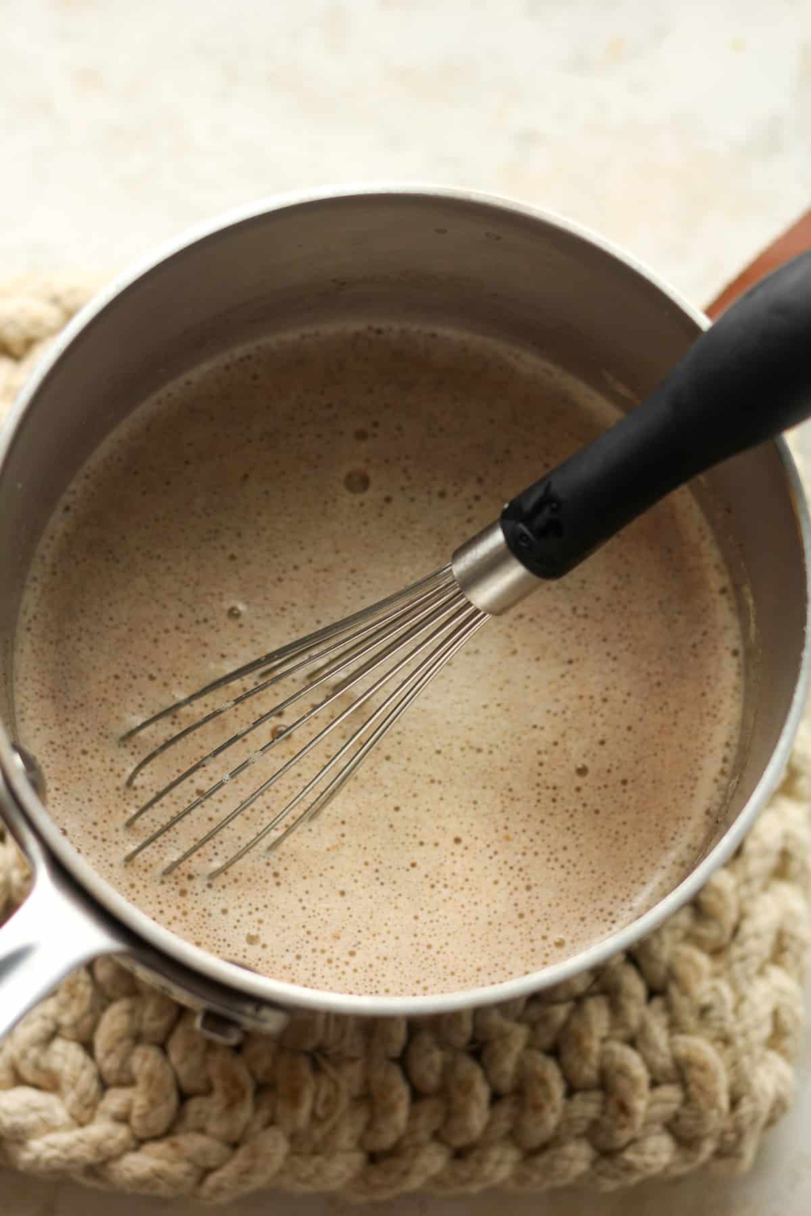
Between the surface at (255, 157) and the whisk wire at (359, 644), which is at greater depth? Farther: the surface at (255, 157)
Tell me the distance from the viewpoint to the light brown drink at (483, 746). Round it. I'd estimate 49 centimeters.
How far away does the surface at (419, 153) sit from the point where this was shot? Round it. I'd estimate 55 centimeters.
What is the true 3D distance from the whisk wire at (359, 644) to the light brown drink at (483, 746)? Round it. That's roughly 5 centimeters.
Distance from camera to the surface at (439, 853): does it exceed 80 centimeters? No.
